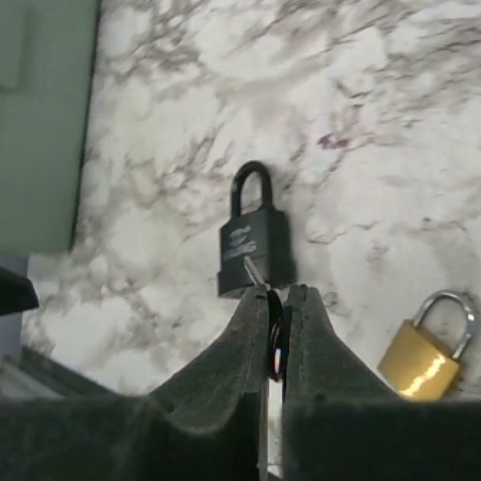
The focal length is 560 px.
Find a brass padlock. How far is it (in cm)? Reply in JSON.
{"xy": [420, 367], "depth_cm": 26.6}
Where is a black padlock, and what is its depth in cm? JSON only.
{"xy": [258, 235], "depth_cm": 34.5}
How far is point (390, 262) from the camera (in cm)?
30.1
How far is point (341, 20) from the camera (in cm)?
34.6
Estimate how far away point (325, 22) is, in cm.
35.5
